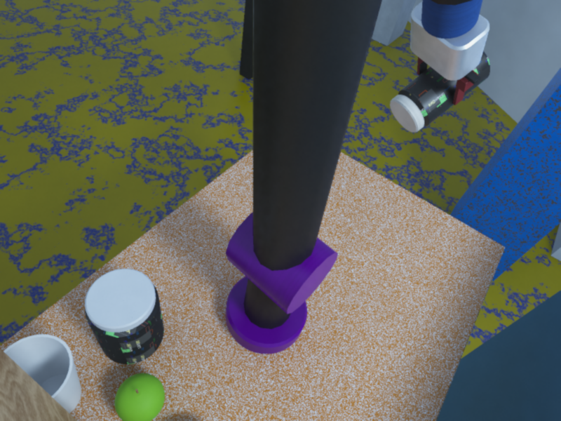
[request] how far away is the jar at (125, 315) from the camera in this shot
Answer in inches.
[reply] 18.8 inches
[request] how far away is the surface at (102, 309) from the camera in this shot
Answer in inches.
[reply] 18.8 inches
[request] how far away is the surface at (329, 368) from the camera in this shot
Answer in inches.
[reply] 23.7 inches
